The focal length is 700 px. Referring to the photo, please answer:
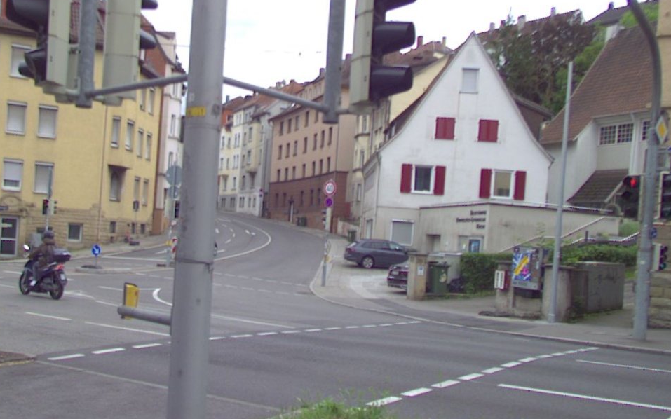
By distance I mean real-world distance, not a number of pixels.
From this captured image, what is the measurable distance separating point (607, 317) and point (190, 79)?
1645 cm

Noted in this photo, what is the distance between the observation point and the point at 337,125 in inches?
2700

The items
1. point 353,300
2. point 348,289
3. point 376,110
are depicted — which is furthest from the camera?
point 376,110

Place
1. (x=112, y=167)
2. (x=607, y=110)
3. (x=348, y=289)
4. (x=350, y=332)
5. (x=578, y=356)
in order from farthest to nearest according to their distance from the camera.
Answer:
(x=607, y=110) > (x=112, y=167) > (x=348, y=289) > (x=350, y=332) > (x=578, y=356)

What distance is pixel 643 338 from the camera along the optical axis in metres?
13.8

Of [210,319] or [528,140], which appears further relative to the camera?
[528,140]

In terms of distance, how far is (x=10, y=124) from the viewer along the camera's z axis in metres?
37.9

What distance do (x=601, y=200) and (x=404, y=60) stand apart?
45405mm

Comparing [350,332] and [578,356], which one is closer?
[578,356]

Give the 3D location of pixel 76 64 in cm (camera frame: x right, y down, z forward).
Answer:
(-161, -89, 420)

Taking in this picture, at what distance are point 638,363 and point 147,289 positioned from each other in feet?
44.5

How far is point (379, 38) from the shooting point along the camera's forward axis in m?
4.26

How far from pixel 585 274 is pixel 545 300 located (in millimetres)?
1259

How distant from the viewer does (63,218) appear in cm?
3930

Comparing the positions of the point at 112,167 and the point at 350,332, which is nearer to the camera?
the point at 350,332

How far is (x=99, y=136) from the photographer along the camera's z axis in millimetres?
40380

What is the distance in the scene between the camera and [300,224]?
252 feet

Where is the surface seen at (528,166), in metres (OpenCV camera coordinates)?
(10.43, -2.27, 40.95)

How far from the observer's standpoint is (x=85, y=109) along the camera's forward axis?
39980 millimetres

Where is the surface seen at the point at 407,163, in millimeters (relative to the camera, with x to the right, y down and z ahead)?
(3924, -2514, 40666)

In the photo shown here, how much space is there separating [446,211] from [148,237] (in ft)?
70.6

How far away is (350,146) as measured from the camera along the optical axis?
6806cm

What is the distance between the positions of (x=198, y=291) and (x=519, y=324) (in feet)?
30.0
